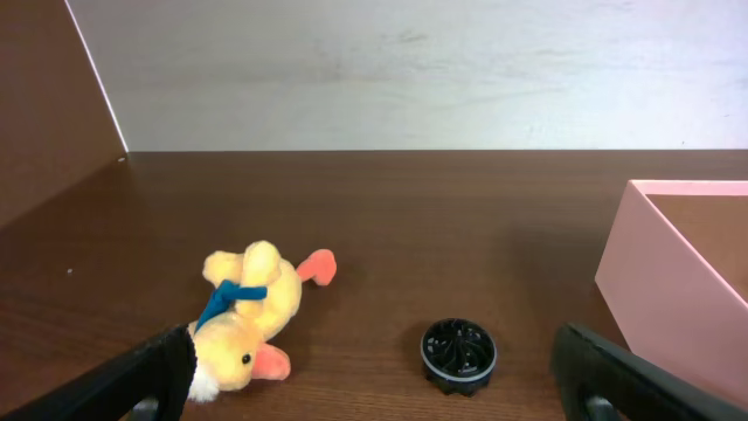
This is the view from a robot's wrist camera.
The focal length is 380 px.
- how wide the black round disc is?
- 5.0 centimeters
- what's the real distance the black round disc @ (458,353) to the yellow plush duck @ (249,310)
- 15.0 centimeters
